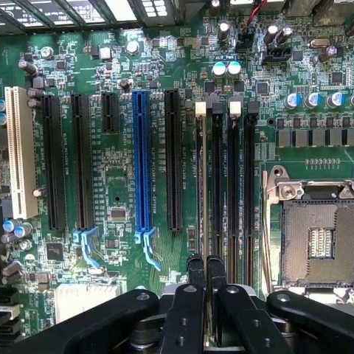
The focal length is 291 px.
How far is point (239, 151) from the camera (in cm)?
18.7
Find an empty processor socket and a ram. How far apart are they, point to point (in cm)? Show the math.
Empty processor socket: pixel (323, 240), depth ≈ 19.0 cm
Ram: pixel (204, 185), depth ≈ 19.0 cm
Offset in the image plane ≈ 8.7 cm
Depth offset = 19.0 - 19.0 = 0.0 cm
Total distance = √(offset in the image plane² + depth offset²) = √(8.7² + 0.0²) = 8.7 cm
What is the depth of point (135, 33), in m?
0.189
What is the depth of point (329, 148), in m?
0.185
